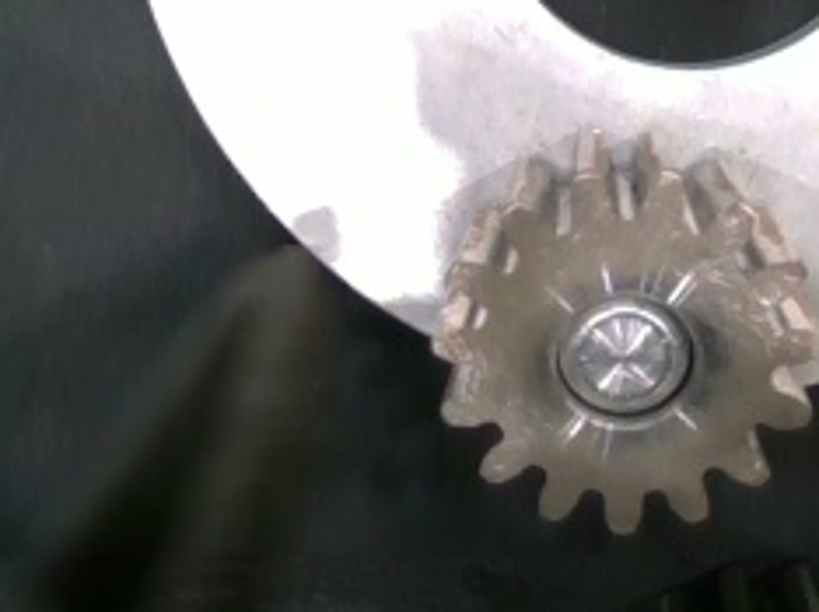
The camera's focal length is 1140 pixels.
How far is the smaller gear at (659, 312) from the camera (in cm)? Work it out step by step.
Physical size ≈ 3.5 cm
Opposite edges: (485, 426), (778, 236)
Size in pixels = √((778 − 485)² + (426 − 236)²) = 349 px
Distance from the camera = focal length × physical size / size in pixels = 1140 × 3.5 / 349 = 11.4 cm
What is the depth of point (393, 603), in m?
0.176
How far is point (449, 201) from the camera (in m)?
0.147
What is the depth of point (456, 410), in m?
0.118
